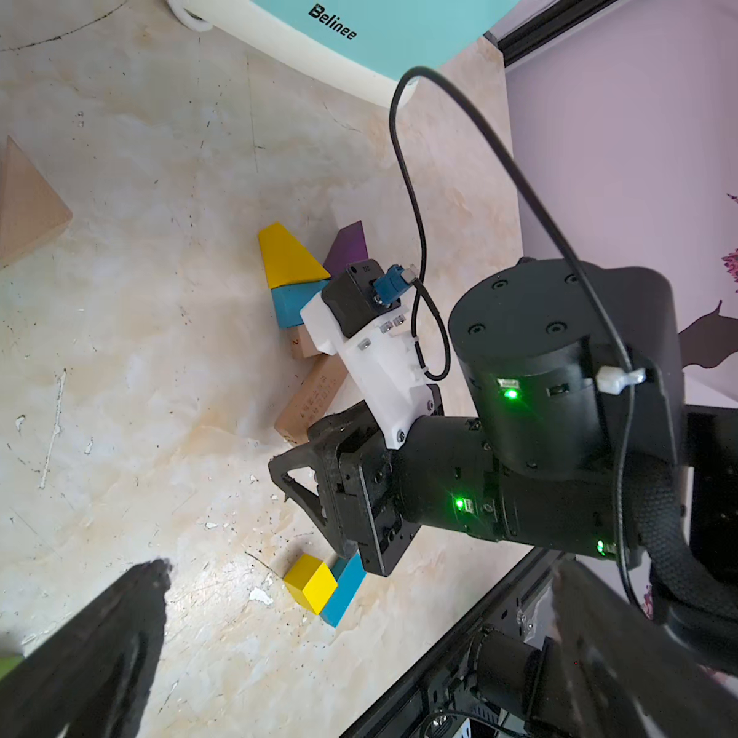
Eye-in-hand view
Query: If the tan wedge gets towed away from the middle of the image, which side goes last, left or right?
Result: Right
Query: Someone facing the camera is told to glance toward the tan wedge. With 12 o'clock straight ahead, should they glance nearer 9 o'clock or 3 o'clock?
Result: 3 o'clock
